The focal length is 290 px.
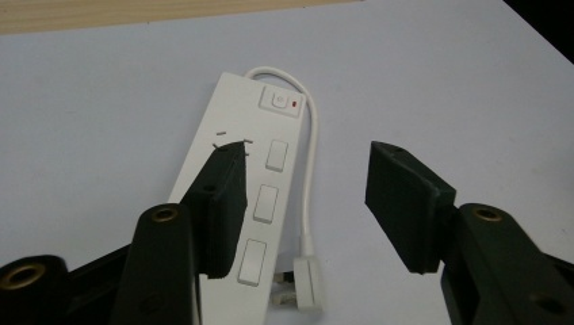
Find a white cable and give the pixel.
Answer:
(310, 156)

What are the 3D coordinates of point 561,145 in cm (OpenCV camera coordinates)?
(34.4, -2.2, 36.7)

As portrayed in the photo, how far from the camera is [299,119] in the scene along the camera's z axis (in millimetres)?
269

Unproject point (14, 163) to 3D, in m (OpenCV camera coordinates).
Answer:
(-0.210, 0.000, 0.224)

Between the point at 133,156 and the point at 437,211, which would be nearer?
the point at 437,211

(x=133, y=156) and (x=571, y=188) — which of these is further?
(x=571, y=188)

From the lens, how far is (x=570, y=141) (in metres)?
0.38

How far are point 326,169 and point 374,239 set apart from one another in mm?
74

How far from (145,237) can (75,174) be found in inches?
8.41

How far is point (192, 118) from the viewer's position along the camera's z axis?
27.6 cm

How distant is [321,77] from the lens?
33.5 cm

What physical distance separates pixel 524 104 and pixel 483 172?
0.513 feet

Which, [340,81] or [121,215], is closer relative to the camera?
[121,215]

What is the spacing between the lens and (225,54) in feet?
1.06

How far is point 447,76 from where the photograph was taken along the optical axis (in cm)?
38.4

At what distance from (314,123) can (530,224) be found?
0.792ft

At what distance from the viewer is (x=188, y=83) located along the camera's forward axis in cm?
29.5

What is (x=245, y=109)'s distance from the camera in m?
0.26
